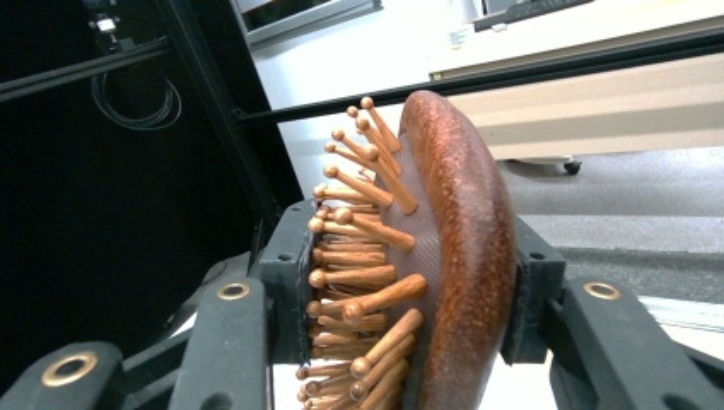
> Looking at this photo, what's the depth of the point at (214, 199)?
Maybe 1.517 m.
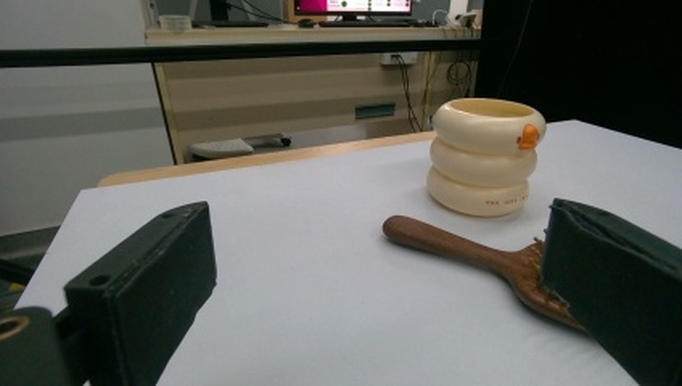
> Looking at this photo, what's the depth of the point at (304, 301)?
Maybe 0.244 m.
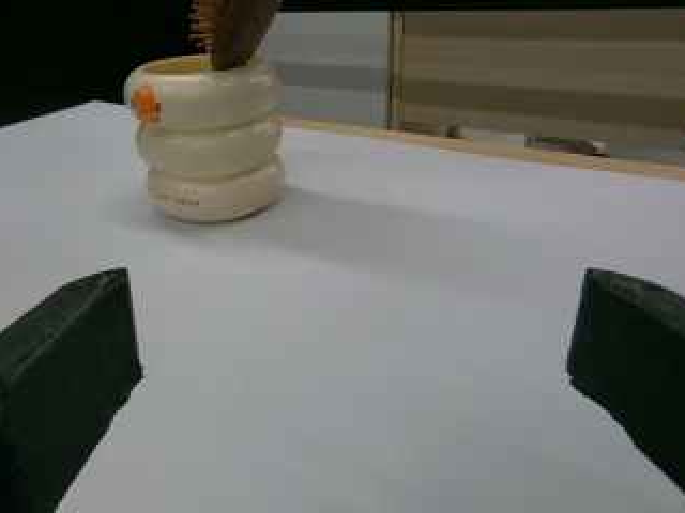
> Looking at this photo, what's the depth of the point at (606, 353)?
Maybe 0.087 m.
